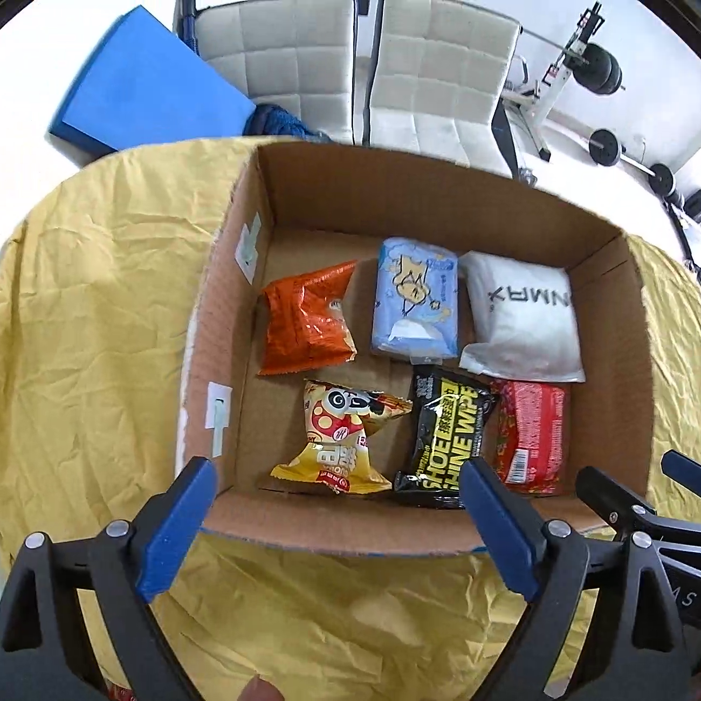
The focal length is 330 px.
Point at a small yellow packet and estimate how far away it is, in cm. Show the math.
Pixel: (341, 417)
Edges: (329, 486), (353, 389)
Size in the image = √((353 - 329)² + (486 - 389)²) = 100 px
True size ≈ 6.7 cm
Distance from the camera = focal length × true size / size in the image = 330 × 6.7 / 100 = 22.1 cm
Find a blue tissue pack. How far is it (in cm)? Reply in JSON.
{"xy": [416, 283], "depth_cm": 25.1}
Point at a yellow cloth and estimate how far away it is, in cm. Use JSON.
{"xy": [89, 300], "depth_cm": 26.0}
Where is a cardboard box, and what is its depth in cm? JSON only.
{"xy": [320, 205], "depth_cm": 25.4}
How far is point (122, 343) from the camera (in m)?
0.258
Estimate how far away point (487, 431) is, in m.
0.261
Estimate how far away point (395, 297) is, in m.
0.245
